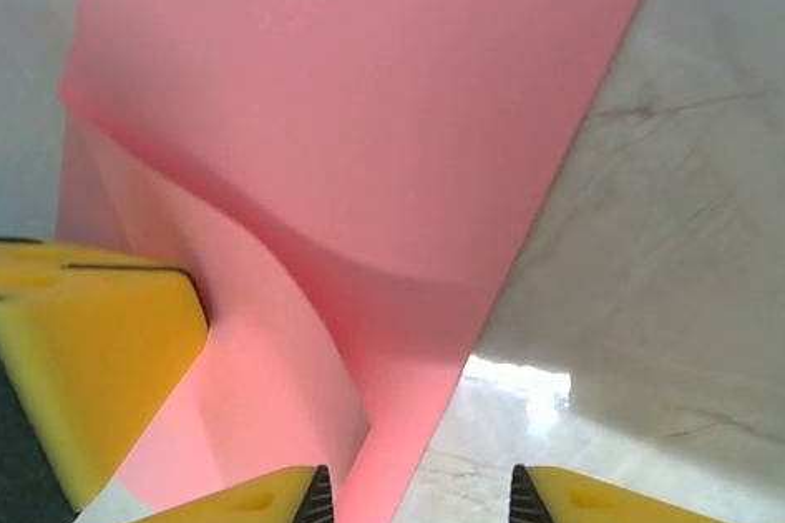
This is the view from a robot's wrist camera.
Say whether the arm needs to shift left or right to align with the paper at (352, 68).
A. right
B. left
B.
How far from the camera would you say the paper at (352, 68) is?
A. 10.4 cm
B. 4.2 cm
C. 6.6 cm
A.
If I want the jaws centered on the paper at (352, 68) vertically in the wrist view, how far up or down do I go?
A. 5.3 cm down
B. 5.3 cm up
B.
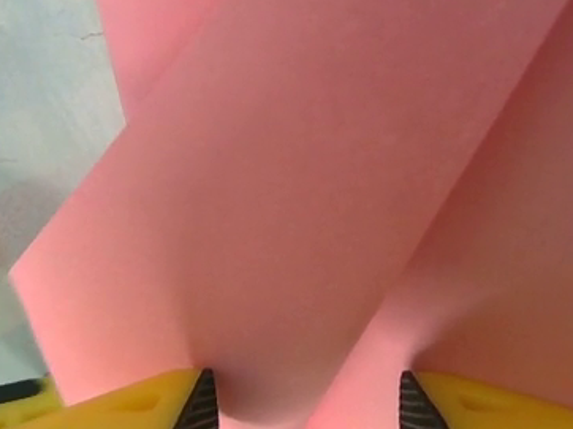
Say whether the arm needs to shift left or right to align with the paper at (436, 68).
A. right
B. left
A.
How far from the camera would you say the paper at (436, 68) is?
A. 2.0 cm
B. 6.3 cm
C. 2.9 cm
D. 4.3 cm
B.
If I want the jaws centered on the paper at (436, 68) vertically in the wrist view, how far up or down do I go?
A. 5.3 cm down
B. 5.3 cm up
B.
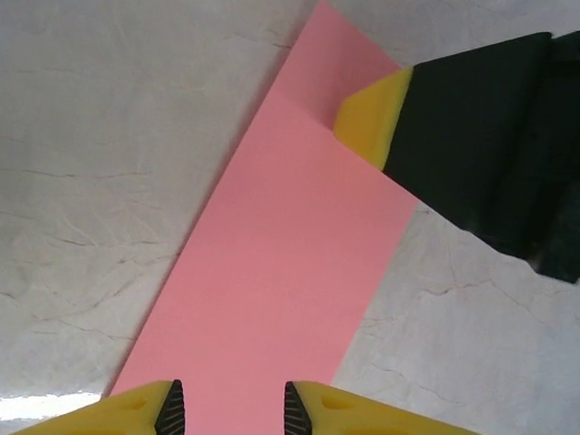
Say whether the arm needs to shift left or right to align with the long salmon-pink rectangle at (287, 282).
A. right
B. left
A.
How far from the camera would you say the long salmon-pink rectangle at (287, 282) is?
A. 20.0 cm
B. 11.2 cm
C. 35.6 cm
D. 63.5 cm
A.
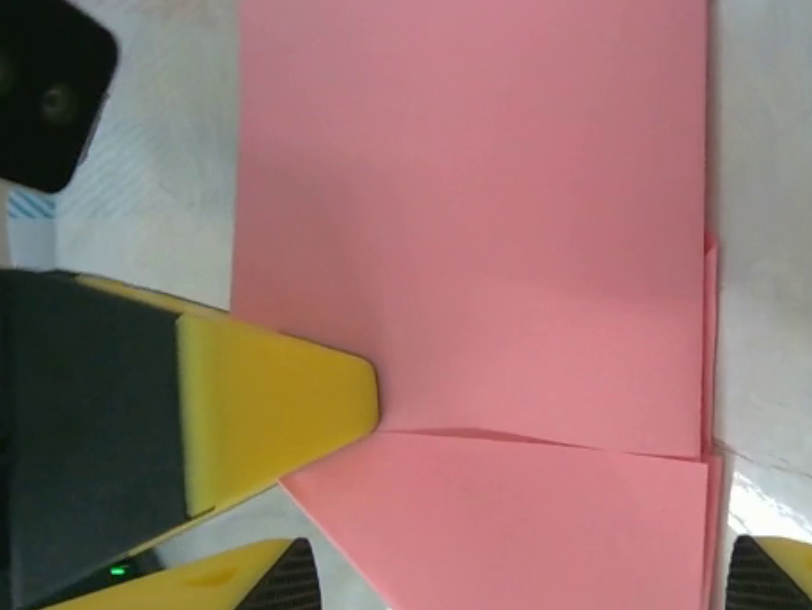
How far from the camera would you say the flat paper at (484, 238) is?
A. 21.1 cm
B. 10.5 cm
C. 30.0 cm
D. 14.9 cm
D.
